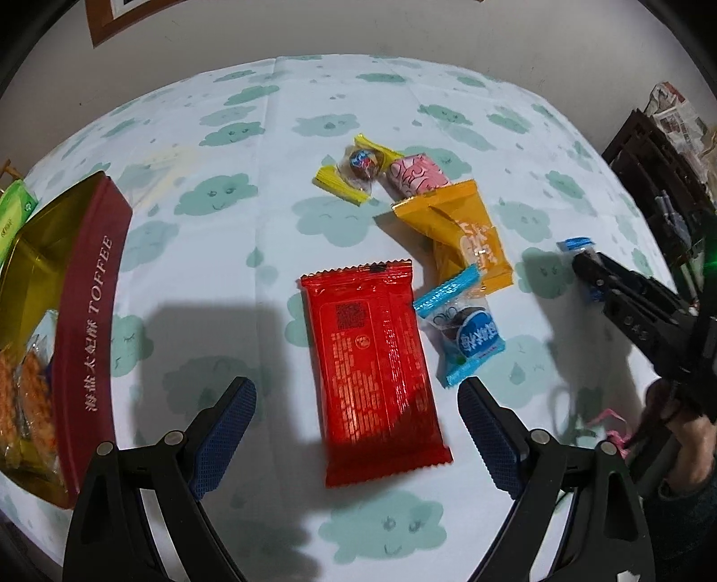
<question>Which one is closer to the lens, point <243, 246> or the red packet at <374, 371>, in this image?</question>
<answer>The red packet at <374, 371></answer>
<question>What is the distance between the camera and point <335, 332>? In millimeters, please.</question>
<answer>Roughly 135 mm</answer>
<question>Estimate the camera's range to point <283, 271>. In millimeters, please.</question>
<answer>Roughly 160 mm</answer>
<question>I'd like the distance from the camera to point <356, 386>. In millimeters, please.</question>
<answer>Roughly 125 mm</answer>
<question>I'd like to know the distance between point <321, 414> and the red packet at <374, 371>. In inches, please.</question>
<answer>Roughly 1.4 in</answer>
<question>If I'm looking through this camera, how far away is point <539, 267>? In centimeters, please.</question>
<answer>Roughly 18.1 cm</answer>
